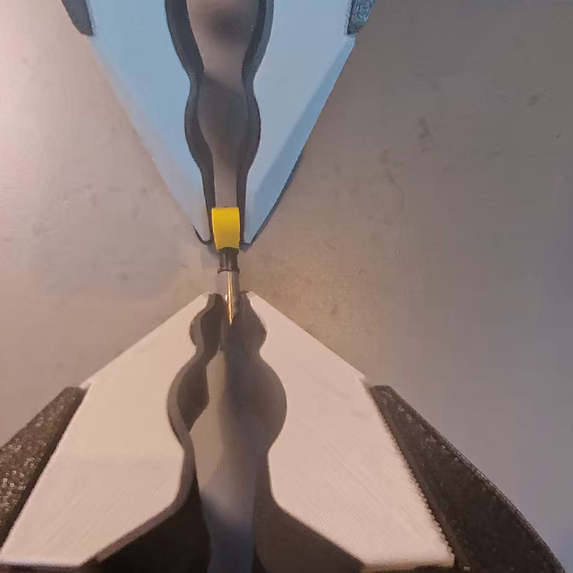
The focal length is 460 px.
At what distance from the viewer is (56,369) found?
14.0 centimetres

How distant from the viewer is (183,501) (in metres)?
0.067

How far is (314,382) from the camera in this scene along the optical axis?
3.81 inches

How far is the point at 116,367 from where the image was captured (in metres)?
0.097

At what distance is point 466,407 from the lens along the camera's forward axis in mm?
156

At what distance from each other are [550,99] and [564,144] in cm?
1.8

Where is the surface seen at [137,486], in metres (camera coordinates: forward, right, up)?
(0.068, -0.024, -0.033)

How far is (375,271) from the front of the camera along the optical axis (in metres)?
0.166

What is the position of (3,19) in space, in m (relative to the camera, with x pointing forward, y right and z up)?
(0.172, -0.104, 0.094)

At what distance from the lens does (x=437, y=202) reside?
0.578 ft

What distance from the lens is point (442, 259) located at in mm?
170

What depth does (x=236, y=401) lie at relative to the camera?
0.478ft

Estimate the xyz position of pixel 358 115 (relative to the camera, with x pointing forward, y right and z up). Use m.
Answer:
(0.181, 0.024, 0.059)
